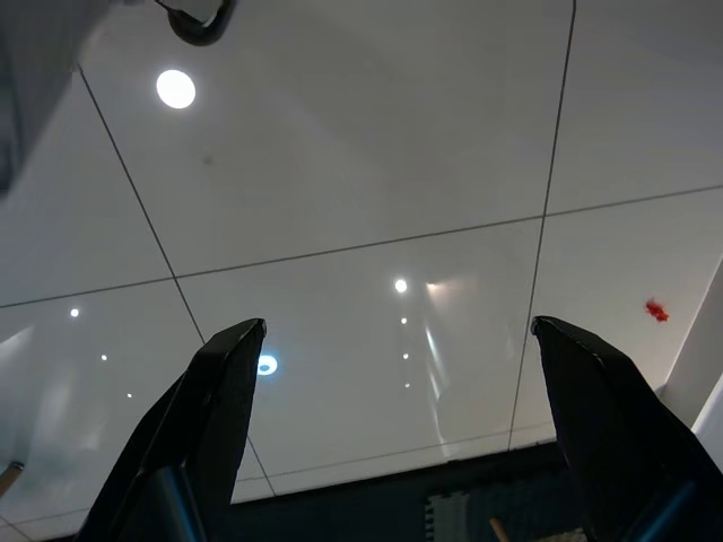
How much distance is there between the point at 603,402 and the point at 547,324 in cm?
2.8

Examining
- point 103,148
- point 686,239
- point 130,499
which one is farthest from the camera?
point 686,239

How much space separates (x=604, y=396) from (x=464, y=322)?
32.26 inches

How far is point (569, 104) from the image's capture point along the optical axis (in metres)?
0.70

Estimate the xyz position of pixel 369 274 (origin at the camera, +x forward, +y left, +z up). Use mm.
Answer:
(804, -17, -15)

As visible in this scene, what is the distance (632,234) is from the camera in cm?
83.2

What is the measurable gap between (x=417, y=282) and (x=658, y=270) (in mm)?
476

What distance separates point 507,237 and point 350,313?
1.026 ft

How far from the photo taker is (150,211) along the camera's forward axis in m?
0.67

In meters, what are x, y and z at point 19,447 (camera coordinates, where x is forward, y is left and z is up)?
(0.897, 0.672, -0.358)

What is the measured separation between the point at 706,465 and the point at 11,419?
3.579 ft

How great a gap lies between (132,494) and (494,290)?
0.84 meters

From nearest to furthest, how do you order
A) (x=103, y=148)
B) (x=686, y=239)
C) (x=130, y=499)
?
(x=130, y=499) → (x=103, y=148) → (x=686, y=239)

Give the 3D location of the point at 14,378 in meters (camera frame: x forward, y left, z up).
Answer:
(0.811, 0.619, -0.201)

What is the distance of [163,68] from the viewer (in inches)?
22.31

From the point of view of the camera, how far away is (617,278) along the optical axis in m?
0.87

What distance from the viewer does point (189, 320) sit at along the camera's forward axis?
78.8cm

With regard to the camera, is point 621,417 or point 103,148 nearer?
point 621,417

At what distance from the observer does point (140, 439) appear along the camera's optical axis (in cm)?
7.0

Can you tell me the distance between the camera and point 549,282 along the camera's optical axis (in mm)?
850

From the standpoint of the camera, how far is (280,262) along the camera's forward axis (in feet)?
2.51

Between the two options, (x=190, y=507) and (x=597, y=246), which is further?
(x=597, y=246)

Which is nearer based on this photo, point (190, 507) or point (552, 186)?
point (190, 507)
